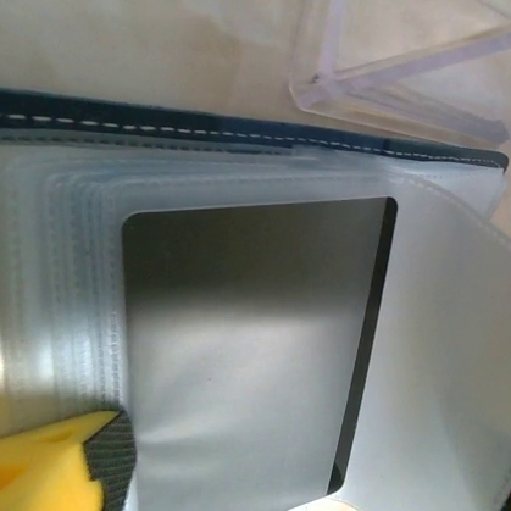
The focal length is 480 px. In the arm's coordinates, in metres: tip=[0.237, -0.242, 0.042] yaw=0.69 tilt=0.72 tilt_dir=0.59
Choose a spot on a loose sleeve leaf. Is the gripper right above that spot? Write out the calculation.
Loose sleeve leaf: at (459, 370)
Going straight down, the gripper lands at: (252, 385)
Error right in the image ≈ 0.027 m
Error up in the image ≈ 0.011 m
Image right, in the arm's axes = (cos(yaw), sin(yaw)) = (cos(0.69), sin(0.69)) = (0.771, 0.637)
Image up, in the arm's axes = (-sin(yaw), cos(yaw)) = (-0.637, 0.771)
Move = error right × image right + error up × image up = 0.027 × (0.771, 0.637) + 0.011 × (-0.637, 0.771) = (0.014, 0.026) m
New position = tip + move = (0.237, -0.242) + (0.014, 0.026) = (0.251, -0.216) m
Length of the move = √(0.014² + 0.026²) = 0.030 m
Lined up (within 0.02 m)? 0.030 ≥ 0.02, so no
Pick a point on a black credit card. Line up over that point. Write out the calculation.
Black credit card: at (253, 345)
Going straight down, the gripper lands at: (252, 385)
Error right in the image ≈ 0.001 m
Error up in the image ≈ 0.011 m
Image right, in the arm's axes = (cos(yaw), sin(yaw)) = (cos(0.69), sin(0.69)) = (0.771, 0.637)
Image up, in the arm's axes = (-sin(yaw), cos(yaw)) = (-0.637, 0.771)
Move = error right × image right + error up × image up = 0.001 × (0.771, 0.637) + 0.011 × (-0.637, 0.771) = (-0.006, 0.009) m
New position = tip + move = (0.237, -0.242) + (-0.006, 0.009) = (0.231, -0.233) m
Length of the move = √((-0.006)² + 0.009²) = 0.011 m
Lined up to begin with (within 0.02 m)? 0.011 < 0.02, so yes
